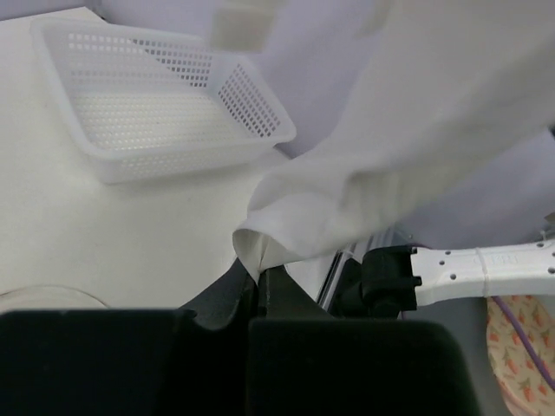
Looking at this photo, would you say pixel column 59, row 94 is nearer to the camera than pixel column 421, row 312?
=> Yes
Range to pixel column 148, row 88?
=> 0.61 m
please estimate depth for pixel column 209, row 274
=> 0.48 m
